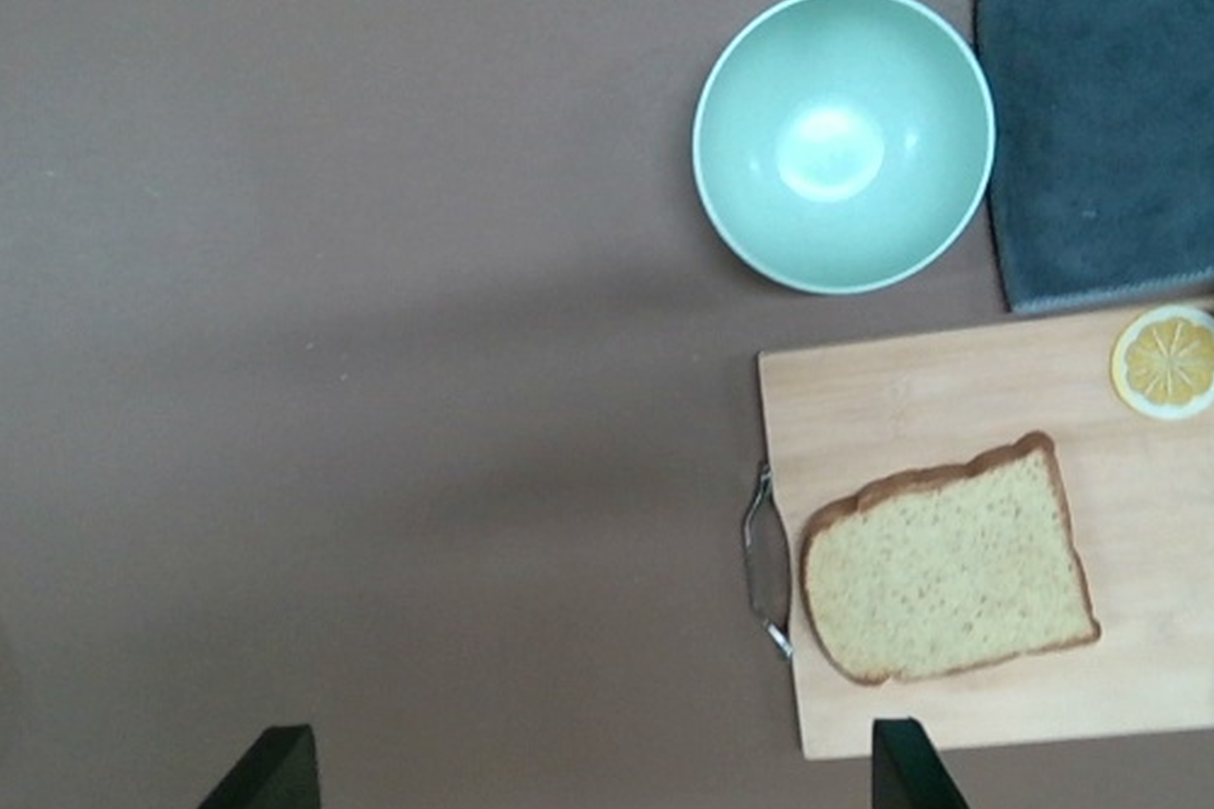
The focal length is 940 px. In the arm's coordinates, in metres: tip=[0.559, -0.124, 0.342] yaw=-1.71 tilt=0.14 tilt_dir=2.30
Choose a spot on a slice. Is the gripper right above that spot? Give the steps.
Slice: at (936, 572)
Going straight down, the gripper lands at: (690, 364)
Offset right in the picture ≈ 0.129 m
Offset up in the picture ≈ -0.105 m
Picture right, in the arm's axes = (cos(yaw), sin(yaw)) = (cos(-1.71), sin(-1.71)) = (-0.139, -0.990)
Picture up, in the arm's axes = (-sin(yaw), cos(yaw)) = (0.990, -0.139)
Move = offset right × picture right + offset up × picture up = 0.129 × (-0.139, -0.990) + (-0.105) × (0.990, -0.139) = (-0.122, -0.113) m
New position = tip + move = (0.559, -0.124) + (-0.122, -0.113) = (0.437, -0.237) m
Distance to move = √((-0.122)² + (-0.113)²) = 0.166 m
Lined up (within 0.02 m)? 0.166 ≥ 0.02, so no
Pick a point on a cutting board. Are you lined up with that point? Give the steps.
Cutting board: at (861, 412)
Going straight down, the gripper lands at: (690, 364)
Offset right in the picture ≈ 0.089 m
Offset up in the picture ≈ -0.024 m
Picture right, in the arm's axes = (cos(yaw), sin(yaw)) = (cos(-1.71), sin(-1.71)) = (-0.139, -0.990)
Picture up, in the arm's axes = (-sin(yaw), cos(yaw)) = (0.990, -0.139)
Move = offset right × picture right + offset up × picture up = 0.089 × (-0.139, -0.990) + (-0.024) × (0.990, -0.139) = (-0.036, -0.085) m
New position = tip + move = (0.559, -0.124) + (-0.036, -0.085) = (0.523, -0.209) m
Distance to move = √((-0.036)² + (-0.085)²) = 0.092 m
Lined up (within 0.02 m)? 0.092 ≥ 0.02, so no
